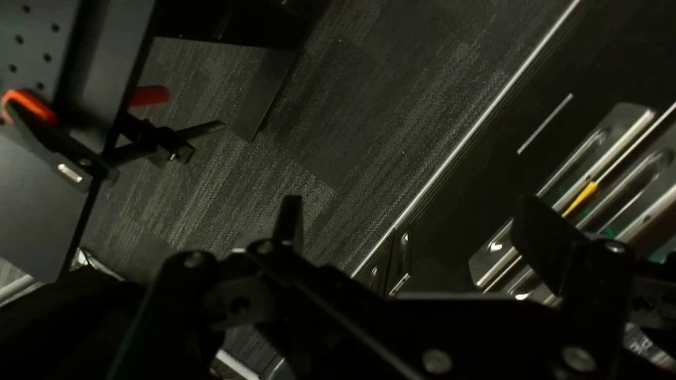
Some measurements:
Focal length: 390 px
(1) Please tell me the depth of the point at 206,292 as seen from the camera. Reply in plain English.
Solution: The camera is separated from the point at 206,292 by 9.7 centimetres.
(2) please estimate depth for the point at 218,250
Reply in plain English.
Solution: The distance from the camera to the point at 218,250 is 141.2 centimetres.
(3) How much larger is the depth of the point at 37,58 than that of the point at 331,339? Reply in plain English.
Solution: Seen from the camera, the point at 37,58 lies further off than the point at 331,339 by about 24.4 centimetres.
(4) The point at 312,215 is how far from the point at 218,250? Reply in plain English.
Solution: Measured point to point, the point at 218,250 and the point at 312,215 are 38.9 centimetres apart.
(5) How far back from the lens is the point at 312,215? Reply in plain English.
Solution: From the viewpoint of this photo, the point at 312,215 is 130.4 centimetres away.
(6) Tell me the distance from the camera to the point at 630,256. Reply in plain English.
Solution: The point at 630,256 lies at roughly 11.2 centimetres from the camera.
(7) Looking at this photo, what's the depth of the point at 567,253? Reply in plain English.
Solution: The camera sees the point at 567,253 at a depth of 12.5 centimetres.
